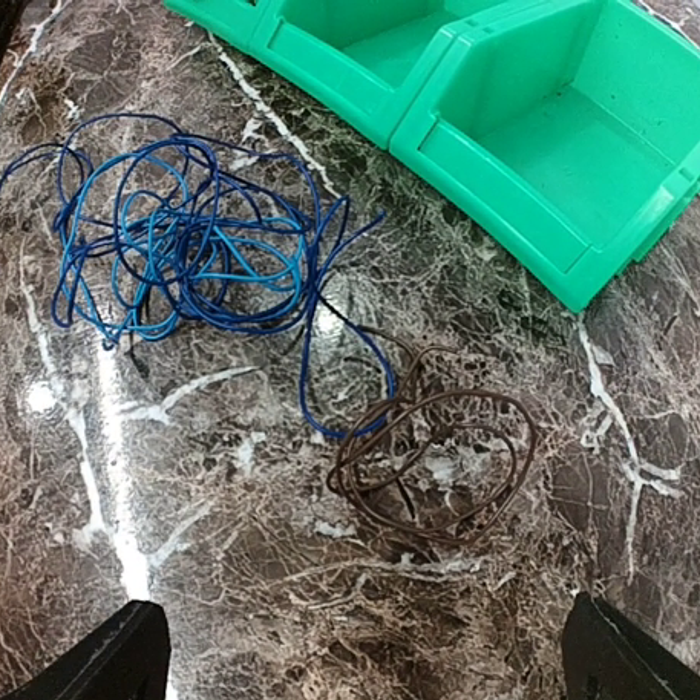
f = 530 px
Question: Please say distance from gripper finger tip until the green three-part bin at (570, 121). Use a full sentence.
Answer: The straight-line distance between the gripper tips and the green three-part bin at (570, 121) is 31.4 centimeters.

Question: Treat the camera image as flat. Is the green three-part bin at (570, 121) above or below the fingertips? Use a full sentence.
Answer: The green three-part bin at (570, 121) appears above the fingertips in the camera image.

